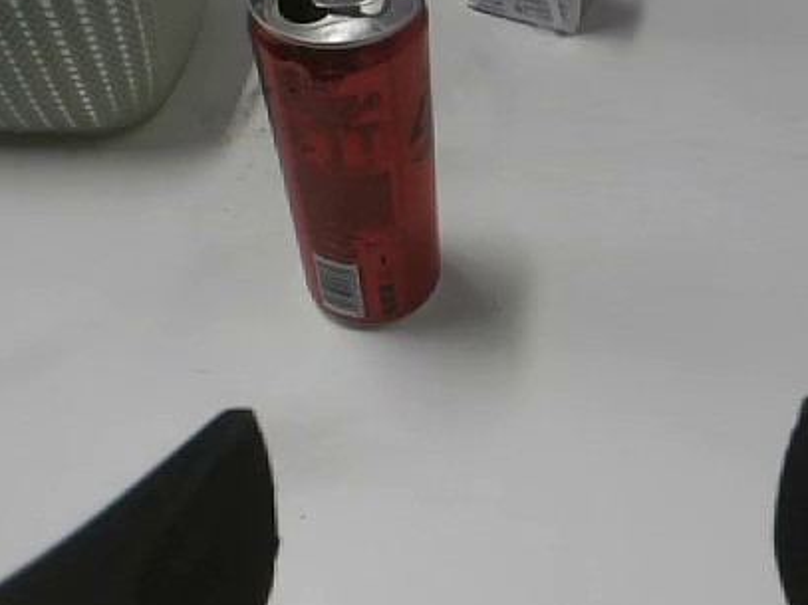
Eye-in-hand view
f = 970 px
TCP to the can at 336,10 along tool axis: 20.1 centimetres
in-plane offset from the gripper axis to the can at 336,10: 5.5 centimetres to the left, 2.6 centimetres up
